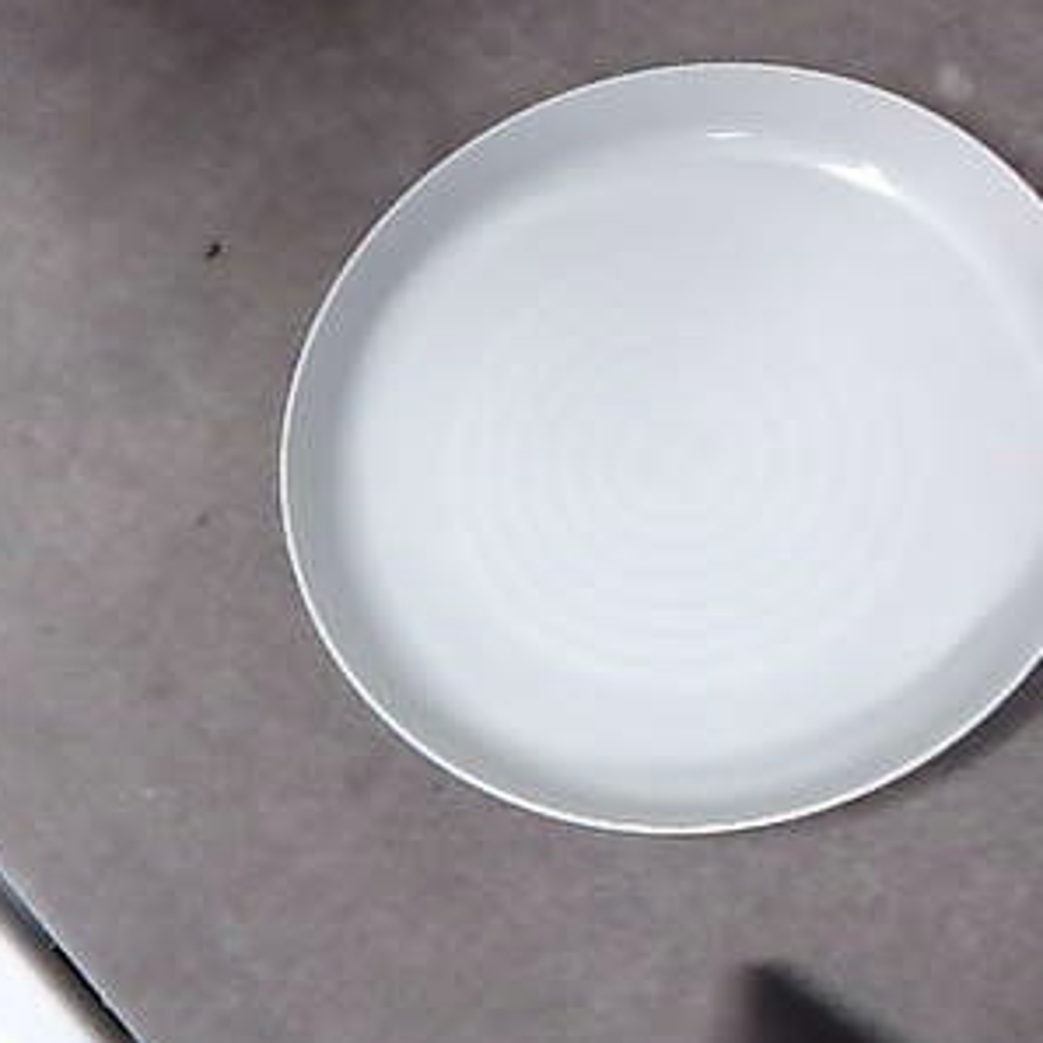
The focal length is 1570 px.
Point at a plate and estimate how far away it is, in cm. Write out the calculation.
Location: (708, 407)
Edges: (701, 68), (701, 831)
Span in the image = 831 − 68 = 763 px
Physical span ≈ 18.4 cm
Distance from the camera = focal length × physical span / span in the image = 1570 × 18.4 / 763 = 37.9 cm
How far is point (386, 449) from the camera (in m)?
0.392
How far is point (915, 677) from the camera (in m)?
0.342
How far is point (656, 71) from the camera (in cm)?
38.3
